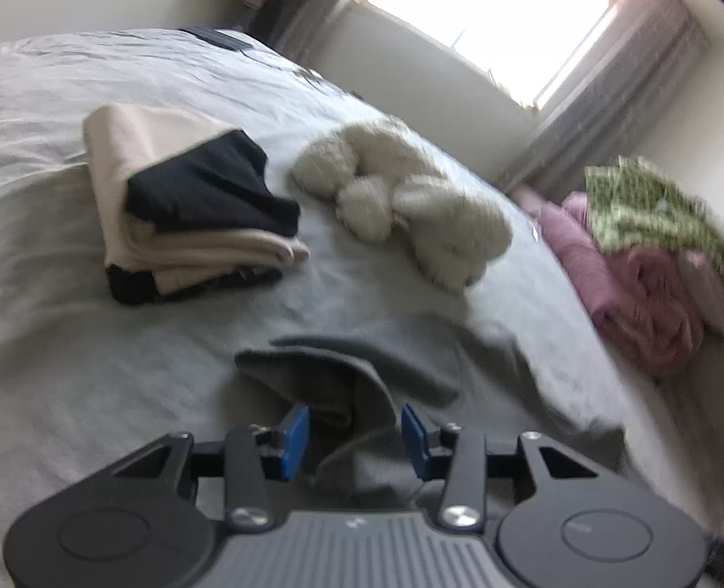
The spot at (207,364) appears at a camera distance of 18 cm.
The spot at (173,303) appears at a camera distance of 20 cm.
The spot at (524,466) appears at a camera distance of 8 cm.
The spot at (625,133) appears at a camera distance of 176 cm.
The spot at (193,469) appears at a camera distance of 8 cm.
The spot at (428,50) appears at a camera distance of 188 cm.
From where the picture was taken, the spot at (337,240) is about 36 cm away.
